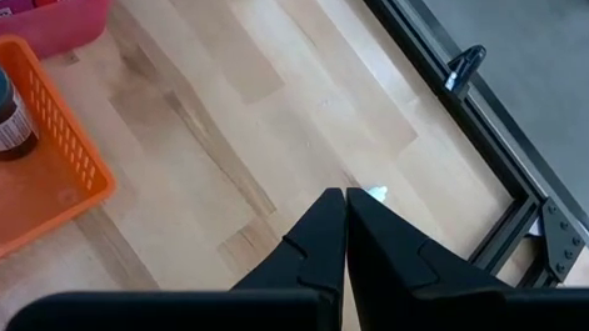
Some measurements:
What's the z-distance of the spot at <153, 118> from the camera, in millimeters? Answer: 314 mm
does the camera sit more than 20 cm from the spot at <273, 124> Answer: yes
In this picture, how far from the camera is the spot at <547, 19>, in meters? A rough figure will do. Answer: 2.01 m
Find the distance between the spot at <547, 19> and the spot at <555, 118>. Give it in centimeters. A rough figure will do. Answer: 59 cm
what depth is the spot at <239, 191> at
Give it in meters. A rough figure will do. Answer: 0.32 m
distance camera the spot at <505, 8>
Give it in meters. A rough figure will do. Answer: 1.92 m
